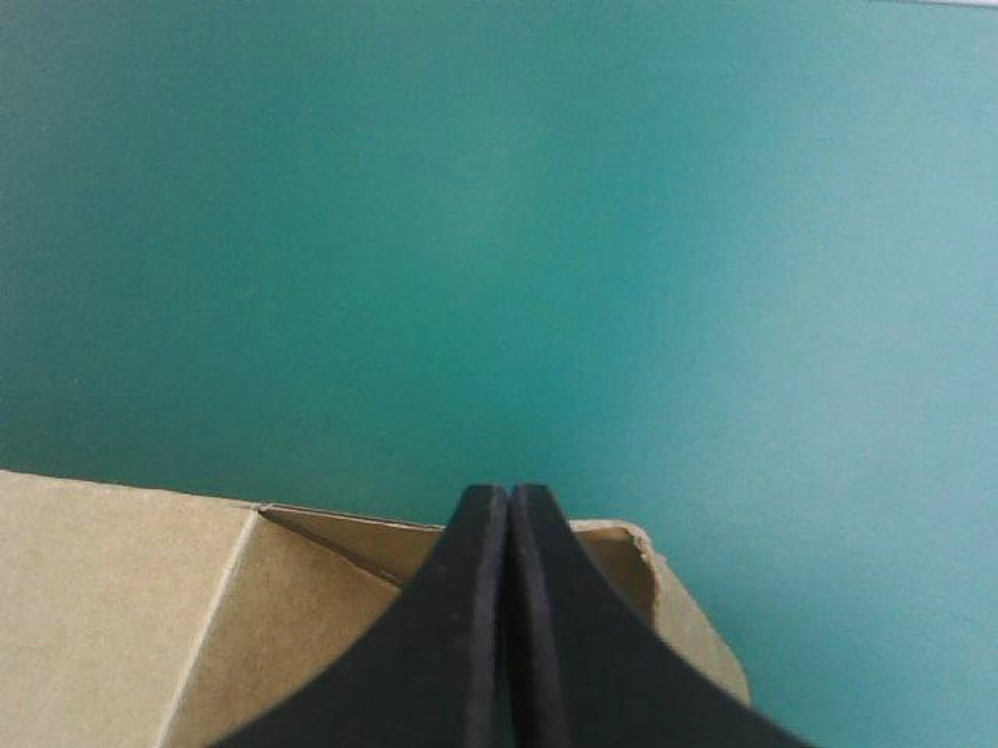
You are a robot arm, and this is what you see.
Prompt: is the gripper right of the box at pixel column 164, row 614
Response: yes

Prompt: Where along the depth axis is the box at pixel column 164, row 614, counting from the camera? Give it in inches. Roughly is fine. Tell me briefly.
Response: Maybe 8 inches.

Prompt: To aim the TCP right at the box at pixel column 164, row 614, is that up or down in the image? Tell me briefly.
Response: Shift down.

